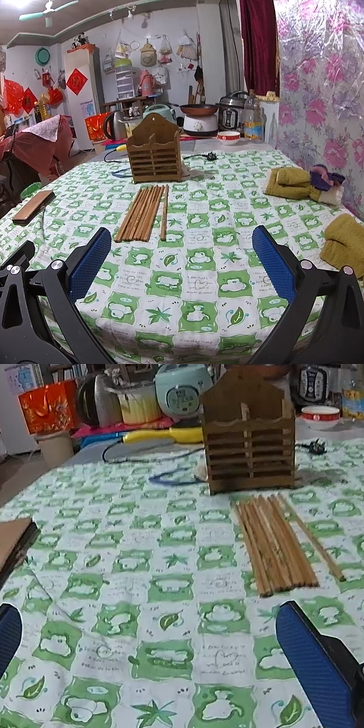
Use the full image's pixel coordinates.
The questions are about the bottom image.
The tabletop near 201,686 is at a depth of 8 inches.
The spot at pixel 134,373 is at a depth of 81 inches.
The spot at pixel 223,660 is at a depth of 9 inches.
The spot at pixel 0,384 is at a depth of 82 inches.
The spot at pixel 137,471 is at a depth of 25 inches.
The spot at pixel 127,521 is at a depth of 17 inches.
